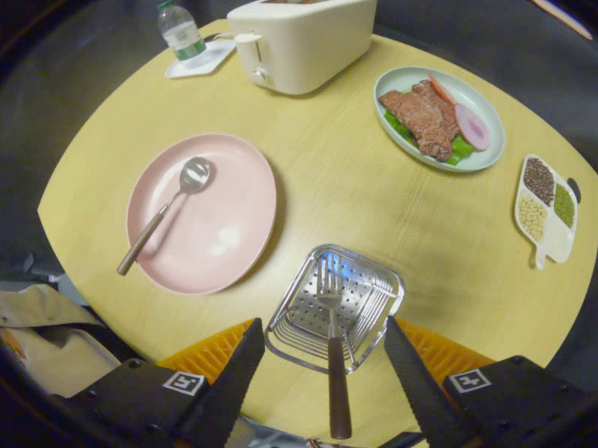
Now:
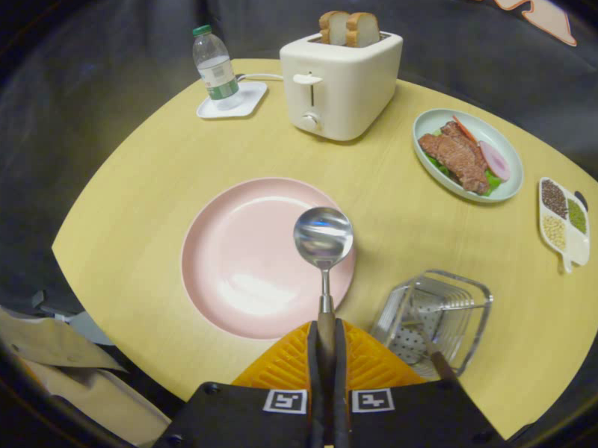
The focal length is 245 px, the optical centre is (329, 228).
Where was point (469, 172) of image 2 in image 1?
[430, 135]
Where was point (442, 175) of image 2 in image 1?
[397, 134]
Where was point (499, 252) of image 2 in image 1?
[457, 228]
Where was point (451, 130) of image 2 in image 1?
[423, 89]
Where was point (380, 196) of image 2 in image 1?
[323, 154]
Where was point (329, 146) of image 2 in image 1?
[282, 100]
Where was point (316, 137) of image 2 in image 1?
[270, 91]
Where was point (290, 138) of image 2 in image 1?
[245, 93]
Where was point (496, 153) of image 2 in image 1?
[476, 119]
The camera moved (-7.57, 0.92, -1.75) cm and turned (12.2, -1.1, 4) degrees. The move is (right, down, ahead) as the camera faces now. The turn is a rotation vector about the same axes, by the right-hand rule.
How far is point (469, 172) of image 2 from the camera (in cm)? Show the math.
Same point in image 1: (430, 135)
Lens distortion: too large to triangulate
Estimated depth ≈ 28.9 cm
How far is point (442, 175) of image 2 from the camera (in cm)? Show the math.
Same point in image 1: (397, 134)
Lens distortion: too large to triangulate
Estimated depth ≈ 30.6 cm
